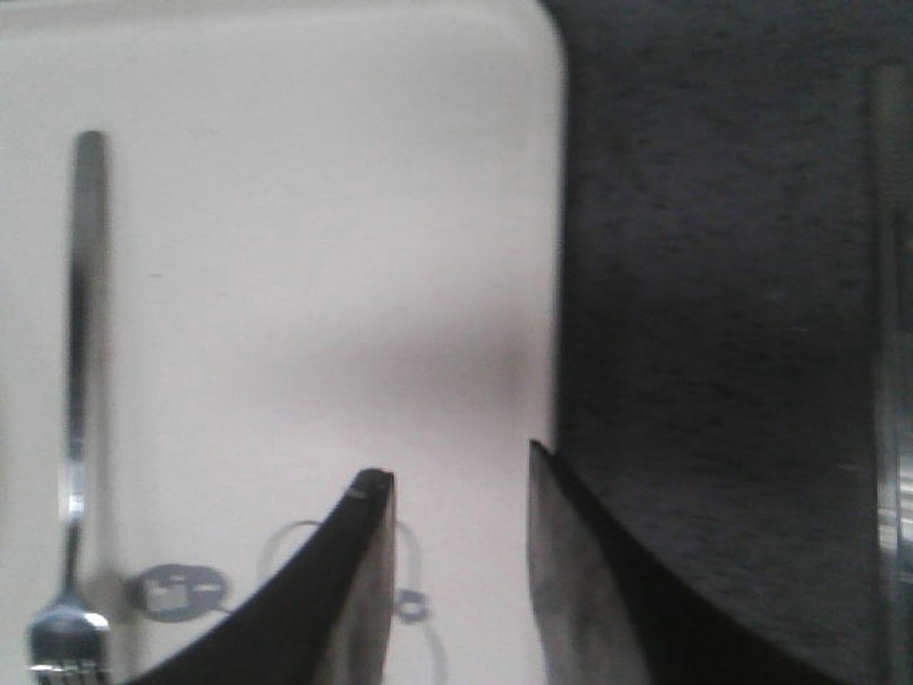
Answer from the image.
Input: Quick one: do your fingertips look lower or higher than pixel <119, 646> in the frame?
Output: Higher.
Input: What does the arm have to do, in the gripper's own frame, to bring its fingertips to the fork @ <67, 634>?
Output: Left: 114 mm / down: 84 mm / forward: 61 mm.
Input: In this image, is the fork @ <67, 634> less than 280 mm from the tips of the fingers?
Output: Yes.
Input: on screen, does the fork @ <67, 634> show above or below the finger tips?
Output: Below.
